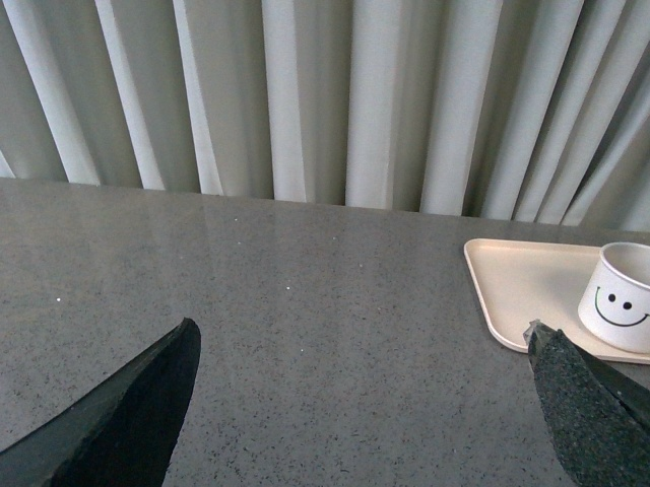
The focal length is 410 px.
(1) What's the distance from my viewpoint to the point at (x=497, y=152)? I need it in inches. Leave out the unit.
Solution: 25.4
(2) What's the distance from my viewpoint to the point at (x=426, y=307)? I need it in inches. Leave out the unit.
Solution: 18.8
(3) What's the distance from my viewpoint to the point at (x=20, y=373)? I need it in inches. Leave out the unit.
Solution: 14.9
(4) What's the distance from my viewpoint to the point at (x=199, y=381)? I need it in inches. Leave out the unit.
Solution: 14.8
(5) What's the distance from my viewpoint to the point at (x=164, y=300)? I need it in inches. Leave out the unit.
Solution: 18.8
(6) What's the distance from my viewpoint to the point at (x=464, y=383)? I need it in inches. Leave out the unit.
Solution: 15.1
